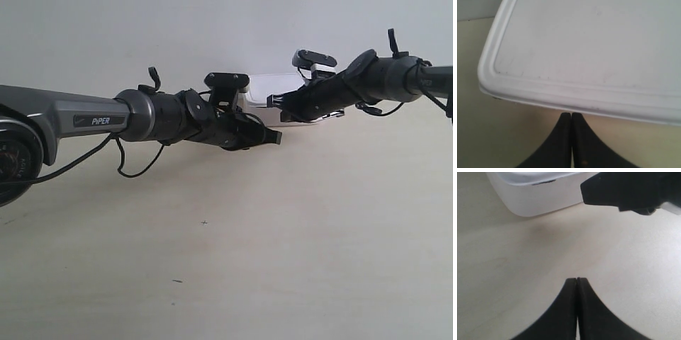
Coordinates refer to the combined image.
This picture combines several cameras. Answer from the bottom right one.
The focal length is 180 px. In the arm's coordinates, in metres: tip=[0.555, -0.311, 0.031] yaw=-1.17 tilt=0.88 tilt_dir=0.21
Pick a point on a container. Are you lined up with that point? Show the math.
Container: pixel (539, 193)
Going straight down, the gripper lands at: (562, 305)
Offset right in the image ≈ -0.033 m
Offset up in the image ≈ 0.091 m
Image right, in the arm's axes = (cos(yaw), sin(yaw)) = (cos(-1.17), sin(-1.17)) = (0.390, -0.921)
Image up, in the arm's axes = (-sin(yaw), cos(yaw)) = (0.921, 0.390)
Move = offset right × image right + offset up × image up = -0.033 × (0.390, -0.921) + 0.091 × (0.921, 0.390) = (0.071, 0.066) m
Goal = tip + move = (0.555, -0.311) + (0.071, 0.066) = (0.626, -0.245) m
Length of the move = √(0.071² + 0.066²) = 0.097 m
Lined up (within 0.02 m)? 0.097 ≥ 0.02, so no
